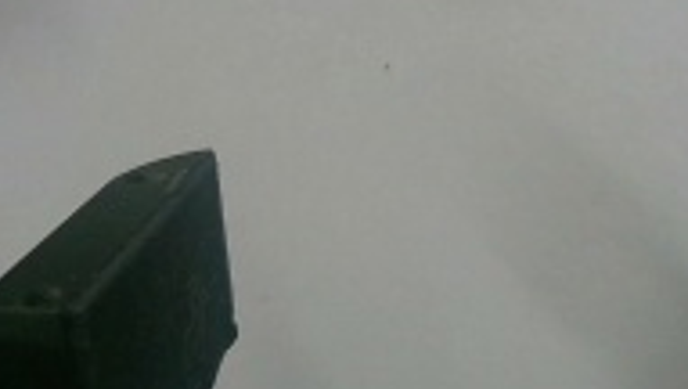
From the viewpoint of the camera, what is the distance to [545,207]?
15.5 cm

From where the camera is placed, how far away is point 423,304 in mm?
159

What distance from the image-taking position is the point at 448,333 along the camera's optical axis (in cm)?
15.4

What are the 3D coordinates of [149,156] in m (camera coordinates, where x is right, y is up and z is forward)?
(-0.050, 0.010, 0.216)

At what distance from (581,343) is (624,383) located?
1.1 centimetres

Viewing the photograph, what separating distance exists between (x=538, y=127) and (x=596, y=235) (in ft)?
0.094

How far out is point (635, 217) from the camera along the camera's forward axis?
0.145 m

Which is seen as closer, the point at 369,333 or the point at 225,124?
the point at 369,333

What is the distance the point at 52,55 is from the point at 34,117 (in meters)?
0.022

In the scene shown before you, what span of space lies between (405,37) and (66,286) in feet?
0.434

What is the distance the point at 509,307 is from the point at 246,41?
0.360ft

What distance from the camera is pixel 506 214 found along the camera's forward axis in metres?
0.159

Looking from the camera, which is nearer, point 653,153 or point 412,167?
point 653,153

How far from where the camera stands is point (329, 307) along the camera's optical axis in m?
0.169

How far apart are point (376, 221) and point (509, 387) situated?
0.160 feet

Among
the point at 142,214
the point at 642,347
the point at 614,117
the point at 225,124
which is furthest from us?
the point at 225,124

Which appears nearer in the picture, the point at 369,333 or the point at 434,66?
the point at 369,333

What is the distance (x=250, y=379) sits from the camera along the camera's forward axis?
0.562 ft

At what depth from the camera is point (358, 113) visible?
189 mm

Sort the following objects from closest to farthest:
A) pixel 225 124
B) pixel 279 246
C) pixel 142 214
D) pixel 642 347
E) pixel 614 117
pixel 142 214, pixel 642 347, pixel 614 117, pixel 279 246, pixel 225 124

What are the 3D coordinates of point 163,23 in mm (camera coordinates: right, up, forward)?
(-51, 49, 238)

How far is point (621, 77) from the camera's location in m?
0.159

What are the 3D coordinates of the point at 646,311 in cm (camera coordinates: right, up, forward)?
(5.5, -2.1, 13.6)
